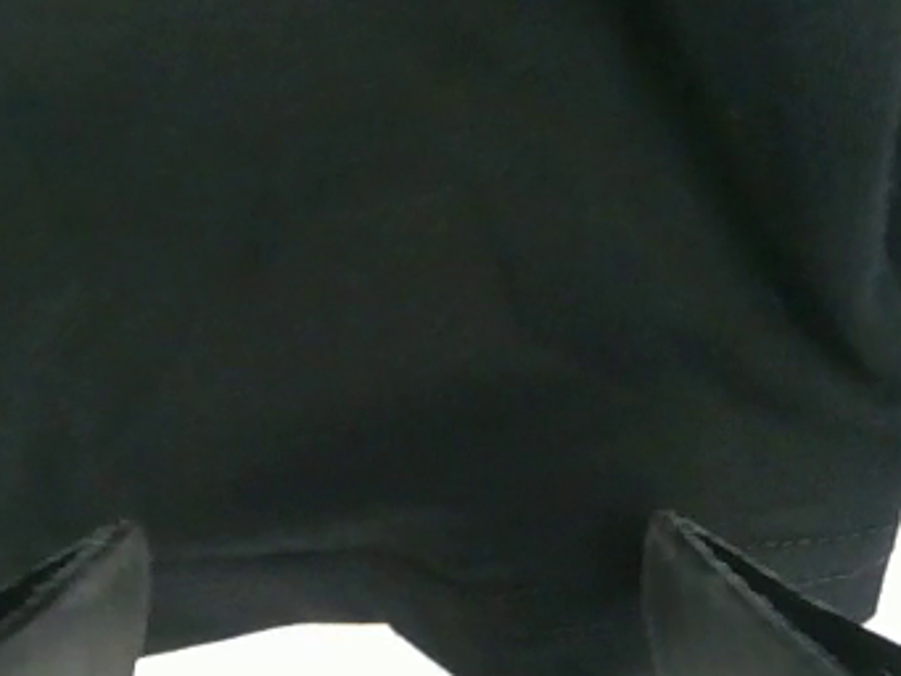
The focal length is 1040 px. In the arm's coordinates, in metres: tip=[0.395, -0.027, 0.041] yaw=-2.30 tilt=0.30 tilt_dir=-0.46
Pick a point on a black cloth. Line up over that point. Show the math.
Black cloth: at (379, 186)
Going straight down, the gripper lands at: (398, 493)
Gap right in the image ~ -0.003 m
Gap up in the image ~ 0.044 m
Image right, in the arm's axes = (cos(yaw), sin(yaw)) = (cos(-2.30), sin(-2.30)) = (-0.666, -0.746)
Image up, in the arm's axes = (-sin(yaw), cos(yaw)) = (0.746, -0.666)
Move = gap right * image right + gap up * image up = -0.003 * (-0.666, -0.746) + 0.044 * (0.746, -0.666) = (0.035, -0.027) m
New position = tip + move = (0.395, -0.027) + (0.035, -0.027) = (0.430, -0.054) m
Length of the move = sqrt(0.035**2 + (-0.027)**2) = 0.044 m
Lined up to begin with (within 0.02 m)? 0.044 >= 0.02, so no
